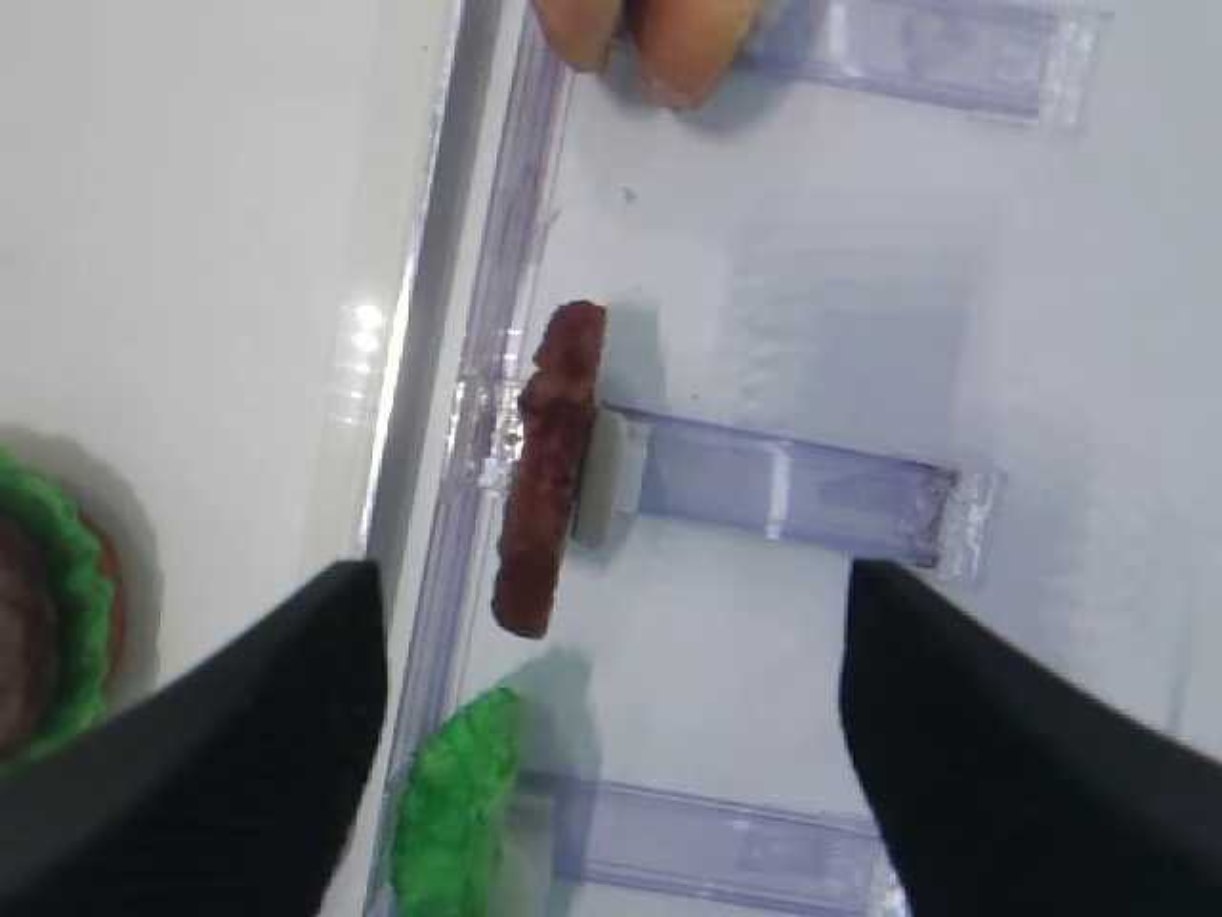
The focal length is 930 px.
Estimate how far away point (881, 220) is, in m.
0.300
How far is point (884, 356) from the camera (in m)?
0.304
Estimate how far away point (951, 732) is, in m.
0.089
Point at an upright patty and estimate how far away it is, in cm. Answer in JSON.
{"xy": [545, 497], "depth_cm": 21.2}
